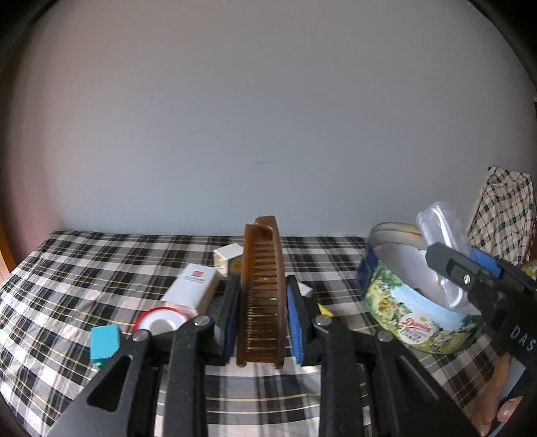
1. Would a 1 cm gap between the fingers be too small for the brown comb?
A. Yes
B. No
A
2. The brown comb is fixed in place. Closer to the camera or farther from it: which way does the white box at (193, 290) have to go to reach it?
A. farther
B. closer
B
